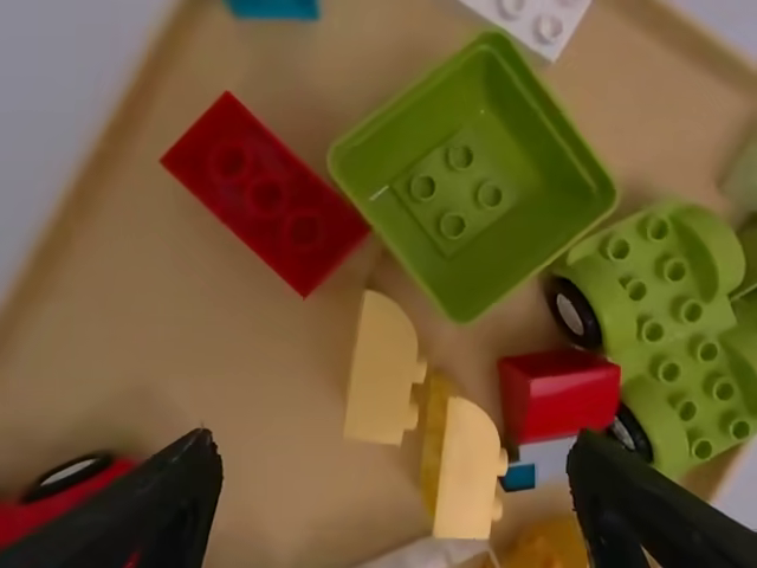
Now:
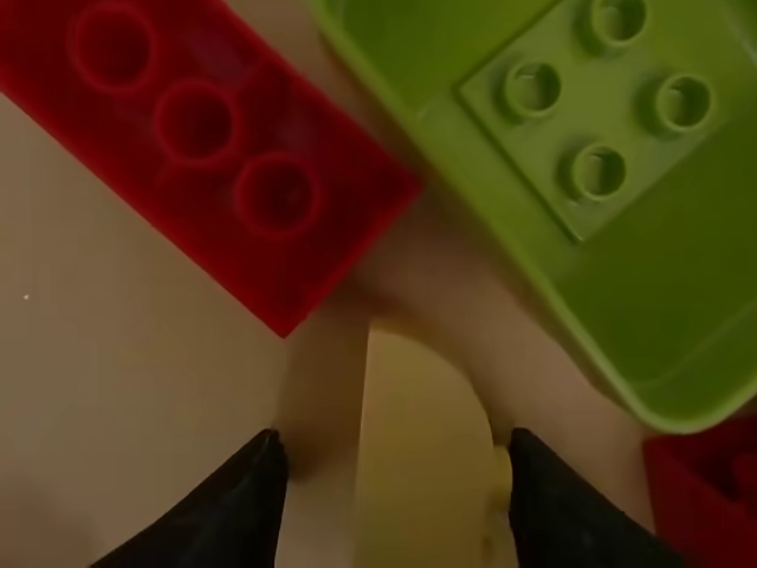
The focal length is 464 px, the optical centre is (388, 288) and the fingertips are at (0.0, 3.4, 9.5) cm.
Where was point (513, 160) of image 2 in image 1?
[415, 219]
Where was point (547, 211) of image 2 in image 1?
[432, 243]
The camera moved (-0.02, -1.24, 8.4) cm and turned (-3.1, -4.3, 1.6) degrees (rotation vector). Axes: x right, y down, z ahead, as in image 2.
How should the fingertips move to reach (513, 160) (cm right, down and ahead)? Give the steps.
Match in image 1: (415, 219)
Lens distortion: small
With the camera's turn undone = (415, 219) rotated by (3.1, 4.3, -1.6) degrees = (448, 191)
Shift in x = 448 - 513 = -65 px
Pixels from centre = 448 - 388 = 60 px
Depth = (focal length * move right - pixels from centre * move ahead) / shift = (464 * (-0.02) - 60 * 8.4) / (-65) = (-9.28 - 504) / (-65) = -513.28 / (-65) = 7.9 cm
Right of the camera = (x - centre x) * depth / focal length = (513 - 388) * 7.9 / 464 = 2.1 cm
Down from the camera = (y - centre y) * depth / focal length = (160 - 288) * 7.9 / 464 = -2.2 cm
Offset = (right, down, depth) - fingertips = (2.1, -2.2, 7.9) - (0.0, 3.4, 9.5) = (2.1, -5.6, -1.6) cm
Between the fingers? no
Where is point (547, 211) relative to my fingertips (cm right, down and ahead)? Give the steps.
Match in image 1: (432, 243)
Lens distortion: small
With the camera's turn undone = (432, 243) rotated by (3.1, 4.3, -1.6) degrees = (466, 215)
Shift in x = 466 - 547 = -81 px
Pixels from centre = 466 - 388 = 78 px
Depth = (focal length * move right - pixels from centre * move ahead) / shift = (464 * (-0.02) - 78 * 8.4) / (-81) = (-9.28 - 655.2) / (-81) = -664.48 / (-81) = 8.2 cm
Right of the camera = (x - centre x) * depth / focal length = (547 - 388) * 8.2 / 464 = 2.8 cm
Down from the camera = (y - centre y) * depth / focal length = (211 - 288) * 8.2 / 464 = -1.4 cm
Offset = (right, down, depth) - fingertips = (2.8, -1.4, 8.2) - (0.0, 3.4, 9.5) = (2.8, -4.8, -1.3) cm
Between the fingers? no
